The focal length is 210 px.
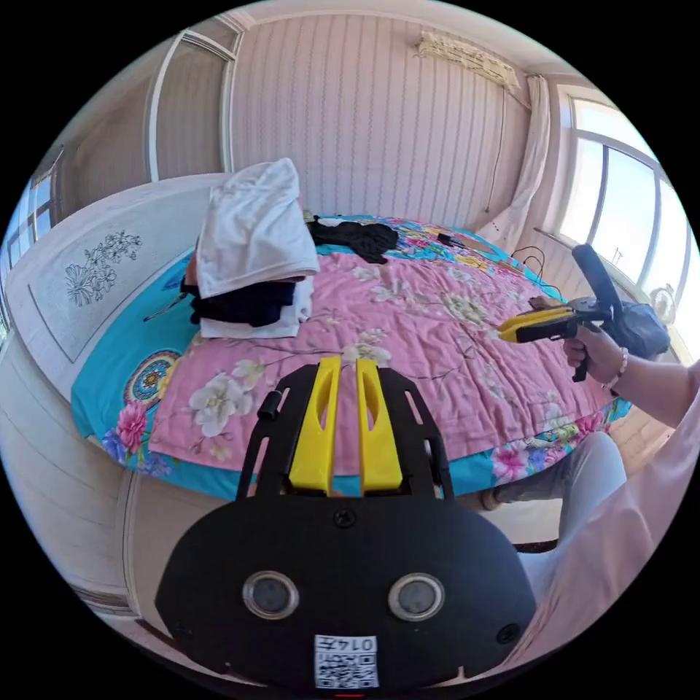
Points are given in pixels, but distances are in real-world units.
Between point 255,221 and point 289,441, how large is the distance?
445 millimetres

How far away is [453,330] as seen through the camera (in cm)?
56.8

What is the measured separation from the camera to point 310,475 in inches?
2.45

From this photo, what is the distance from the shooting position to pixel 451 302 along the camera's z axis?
0.689 meters

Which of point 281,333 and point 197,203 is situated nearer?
point 281,333

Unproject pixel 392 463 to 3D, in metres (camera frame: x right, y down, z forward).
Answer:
(0.014, 0.037, 0.066)

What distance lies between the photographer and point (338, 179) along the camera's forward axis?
1537 mm

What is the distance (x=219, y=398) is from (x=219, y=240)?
1.040ft

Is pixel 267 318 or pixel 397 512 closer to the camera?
pixel 397 512

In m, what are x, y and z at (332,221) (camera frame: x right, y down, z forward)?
(-0.140, -1.012, 1.327)

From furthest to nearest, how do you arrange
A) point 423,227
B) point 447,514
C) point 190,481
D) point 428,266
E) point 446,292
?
point 423,227 > point 428,266 > point 446,292 > point 190,481 > point 447,514

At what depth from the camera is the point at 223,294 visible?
37.9 cm

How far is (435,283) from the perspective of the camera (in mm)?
770

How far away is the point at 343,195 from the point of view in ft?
5.433

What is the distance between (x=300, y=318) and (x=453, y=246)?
1.346m

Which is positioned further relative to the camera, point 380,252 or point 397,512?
point 380,252

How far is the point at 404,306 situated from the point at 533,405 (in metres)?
0.478

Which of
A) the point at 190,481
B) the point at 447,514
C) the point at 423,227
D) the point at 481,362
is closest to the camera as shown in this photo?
the point at 447,514

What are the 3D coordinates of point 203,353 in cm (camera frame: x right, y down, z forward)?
(-36.7, -1.2, 43.3)

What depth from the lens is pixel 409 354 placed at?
0.483m

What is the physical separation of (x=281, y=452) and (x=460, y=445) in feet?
1.271

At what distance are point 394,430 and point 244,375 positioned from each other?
1.325ft

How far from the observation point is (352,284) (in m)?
0.701
